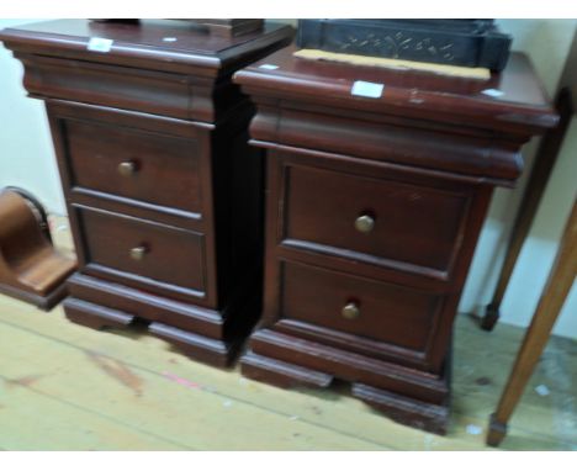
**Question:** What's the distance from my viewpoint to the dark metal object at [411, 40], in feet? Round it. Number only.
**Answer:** 4

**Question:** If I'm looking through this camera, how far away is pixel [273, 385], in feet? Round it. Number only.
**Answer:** 5

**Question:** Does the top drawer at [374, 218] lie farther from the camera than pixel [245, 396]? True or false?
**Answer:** False.

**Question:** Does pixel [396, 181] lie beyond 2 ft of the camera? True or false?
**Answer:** True.

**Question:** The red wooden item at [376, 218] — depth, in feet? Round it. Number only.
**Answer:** 4

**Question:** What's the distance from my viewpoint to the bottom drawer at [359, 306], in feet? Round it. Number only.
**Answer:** 5

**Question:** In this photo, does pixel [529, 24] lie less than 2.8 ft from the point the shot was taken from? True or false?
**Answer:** False.

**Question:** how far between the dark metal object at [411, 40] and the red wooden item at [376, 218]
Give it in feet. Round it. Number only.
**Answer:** 1

